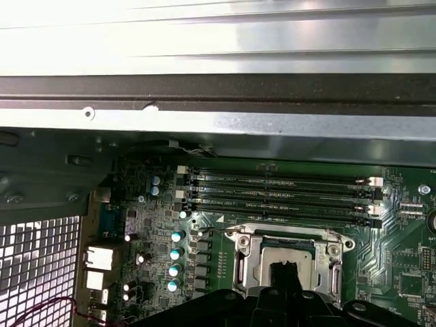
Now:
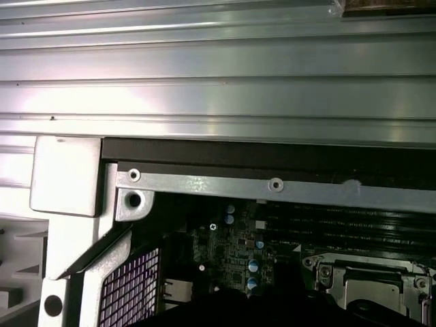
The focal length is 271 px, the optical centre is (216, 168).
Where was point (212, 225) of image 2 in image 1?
[140, 198]
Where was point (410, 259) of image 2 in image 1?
[324, 227]
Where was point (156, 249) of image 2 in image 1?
[76, 216]
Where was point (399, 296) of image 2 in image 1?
[311, 262]
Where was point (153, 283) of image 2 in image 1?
[72, 249]
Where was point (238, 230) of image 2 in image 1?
[165, 202]
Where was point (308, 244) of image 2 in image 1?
[231, 215]
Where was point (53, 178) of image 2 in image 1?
out of view
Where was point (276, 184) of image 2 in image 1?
[88, 113]
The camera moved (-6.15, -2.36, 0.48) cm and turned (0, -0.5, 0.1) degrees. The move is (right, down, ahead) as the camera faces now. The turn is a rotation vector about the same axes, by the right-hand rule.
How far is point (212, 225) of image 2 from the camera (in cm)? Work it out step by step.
In image 1: (140, 198)
Lens distortion: small
With the camera's turn undone = (140, 198) rotated by (0, 0.5, -0.1) degrees = (143, 198)
Shift in x = 143 − 212 = -69 px
Pixels from centre = 143 − 216 = -73 px
Depth = (focal length × move right − pixels from centre × move ahead) ÷ shift = (271 × (-6.15) − (-73) × 0.48) ÷ (-69) = (-1666.65 − (-35.04)) ÷ (-69) = -1631.61 ÷ (-69) = 23.6 cm
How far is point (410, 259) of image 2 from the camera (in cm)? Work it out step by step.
In image 1: (324, 227)
Lens distortion: small
With the camera's turn undone = (324, 227) rotated by (0, 0.5, -0.1) degrees = (327, 227)
Shift in x = 327 − 410 = -83 px
Pixels from centre = 327 − 216 = 111 px
Depth = (focal length × move right − pixels from centre × move ahead) ÷ shift = (271 × (-6.15) − 111 × 0.48) ÷ (-83) = (-1666.65 − 53.28) ÷ (-83) = -1719.93 ÷ (-83) = 20.7 cm
